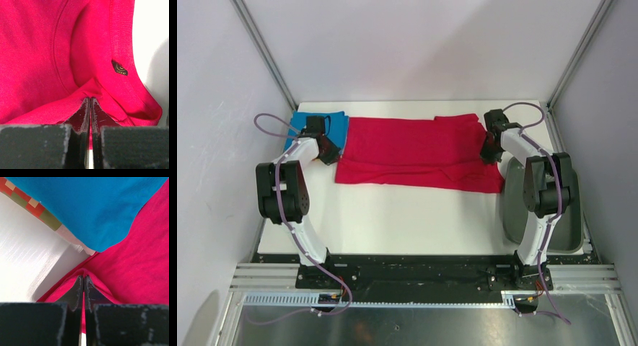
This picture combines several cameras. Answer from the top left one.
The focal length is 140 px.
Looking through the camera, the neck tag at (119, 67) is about 15.9 centimeters away.
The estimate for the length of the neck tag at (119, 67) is 2.3 centimeters.
